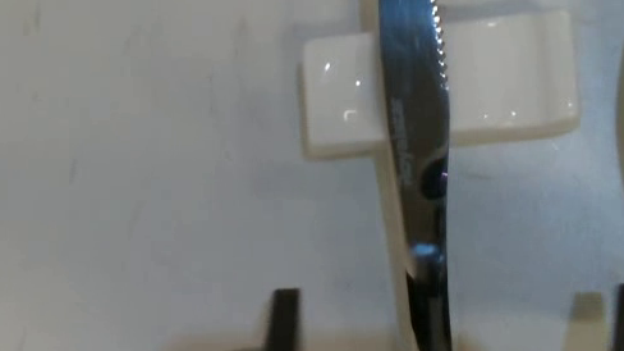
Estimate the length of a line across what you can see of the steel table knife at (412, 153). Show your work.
Real size ≈ 1.5 cm
Edge pixels: (393, 156), (448, 150)
Size in the image = √((448 − 393)² + (156 − 150)²) = 55 px
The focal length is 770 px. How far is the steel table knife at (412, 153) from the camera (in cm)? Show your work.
Depth = focal length × real size ÷ size in the image = 770 × 1.5 ÷ 55 = 21.0 cm
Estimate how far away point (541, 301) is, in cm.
22.0
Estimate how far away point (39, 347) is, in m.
0.240
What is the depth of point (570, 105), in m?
0.209
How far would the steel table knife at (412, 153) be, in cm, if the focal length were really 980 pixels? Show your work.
Depth = focal length × real size ÷ size in the image = 980 × 1.5 ÷ 55 = 26.7 cm
